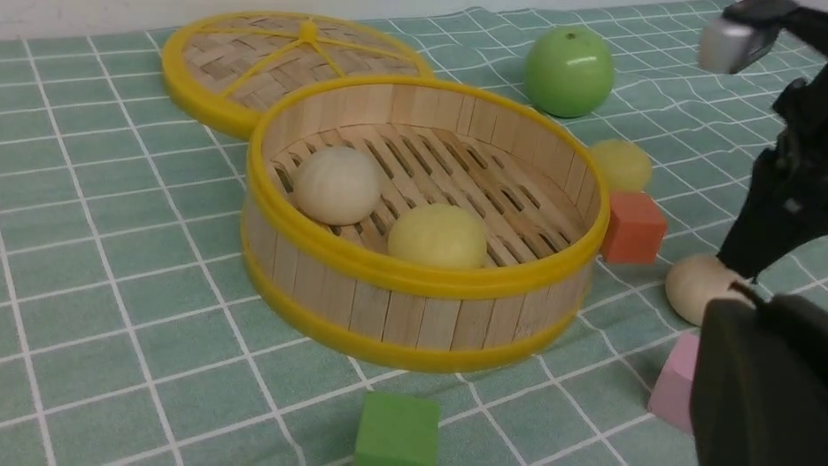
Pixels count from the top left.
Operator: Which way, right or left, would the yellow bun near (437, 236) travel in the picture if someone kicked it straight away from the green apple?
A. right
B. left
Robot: B. left
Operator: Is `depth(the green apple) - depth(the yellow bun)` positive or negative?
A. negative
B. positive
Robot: B. positive
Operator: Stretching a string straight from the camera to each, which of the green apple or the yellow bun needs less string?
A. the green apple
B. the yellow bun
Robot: B. the yellow bun
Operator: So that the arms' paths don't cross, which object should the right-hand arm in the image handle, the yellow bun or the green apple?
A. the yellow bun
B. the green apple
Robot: B. the green apple
